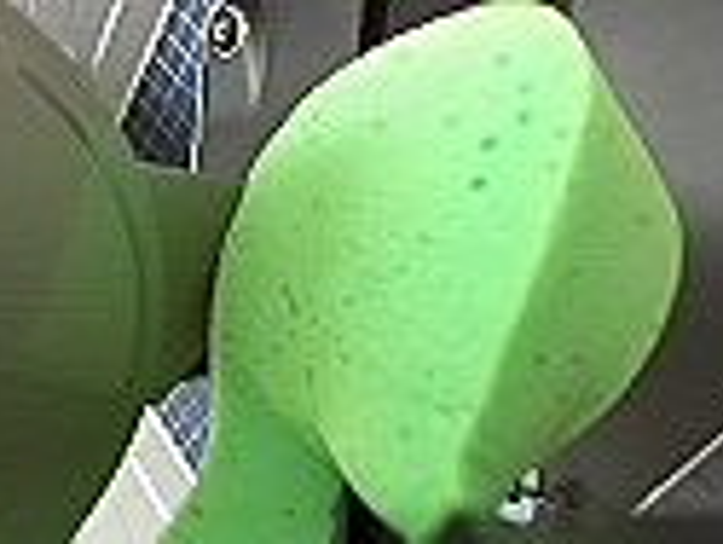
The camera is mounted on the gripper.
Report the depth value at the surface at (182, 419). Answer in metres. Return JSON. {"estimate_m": 1.101}
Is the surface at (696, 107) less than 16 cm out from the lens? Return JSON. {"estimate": false}
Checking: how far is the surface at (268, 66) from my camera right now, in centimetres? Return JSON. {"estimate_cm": 56.6}
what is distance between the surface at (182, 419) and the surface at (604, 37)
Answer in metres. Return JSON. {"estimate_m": 1.045}
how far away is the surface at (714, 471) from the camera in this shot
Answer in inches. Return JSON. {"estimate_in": 23.7}
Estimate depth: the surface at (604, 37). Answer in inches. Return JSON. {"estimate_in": 15.8}
